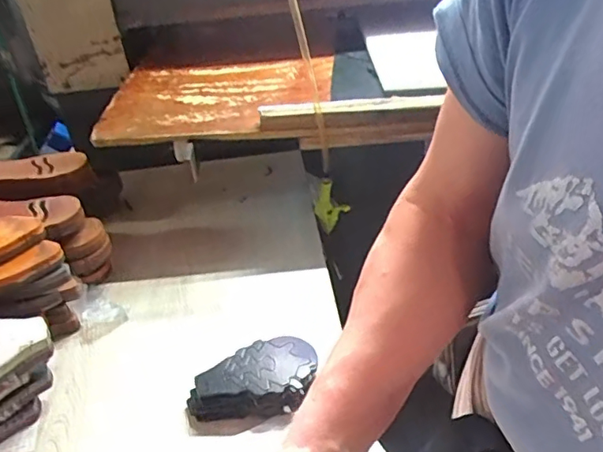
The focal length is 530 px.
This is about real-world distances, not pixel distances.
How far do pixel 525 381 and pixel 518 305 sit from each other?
0.172 ft

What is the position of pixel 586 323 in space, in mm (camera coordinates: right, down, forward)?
(133, 46, 245)

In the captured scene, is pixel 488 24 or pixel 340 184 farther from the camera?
pixel 340 184

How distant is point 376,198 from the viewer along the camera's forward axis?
100.3 centimetres

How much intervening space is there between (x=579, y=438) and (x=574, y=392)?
0.024 m

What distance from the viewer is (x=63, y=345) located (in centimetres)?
73.9

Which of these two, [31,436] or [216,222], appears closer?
[31,436]

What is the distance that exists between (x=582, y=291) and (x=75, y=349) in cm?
68.7

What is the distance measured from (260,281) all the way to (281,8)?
0.591 metres

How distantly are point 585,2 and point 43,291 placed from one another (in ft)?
2.295

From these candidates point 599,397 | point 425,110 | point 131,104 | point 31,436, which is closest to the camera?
point 599,397

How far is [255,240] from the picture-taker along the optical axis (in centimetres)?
103.5

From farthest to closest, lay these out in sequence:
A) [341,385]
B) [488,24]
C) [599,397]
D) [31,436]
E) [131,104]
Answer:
1. [131,104]
2. [31,436]
3. [341,385]
4. [488,24]
5. [599,397]

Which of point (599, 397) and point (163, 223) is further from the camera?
point (163, 223)

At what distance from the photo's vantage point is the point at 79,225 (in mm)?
797

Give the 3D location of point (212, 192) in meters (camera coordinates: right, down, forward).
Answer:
(-0.179, -0.067, 1.072)

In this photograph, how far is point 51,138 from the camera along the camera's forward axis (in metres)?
2.074

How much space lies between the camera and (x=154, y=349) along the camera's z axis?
75.6cm

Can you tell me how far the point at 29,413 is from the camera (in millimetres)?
643

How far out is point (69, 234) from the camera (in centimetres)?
78.0

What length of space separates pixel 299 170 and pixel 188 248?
0.965 ft

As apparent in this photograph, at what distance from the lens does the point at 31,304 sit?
0.718 metres

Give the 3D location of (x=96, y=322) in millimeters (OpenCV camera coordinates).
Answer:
(-301, 142, 779)
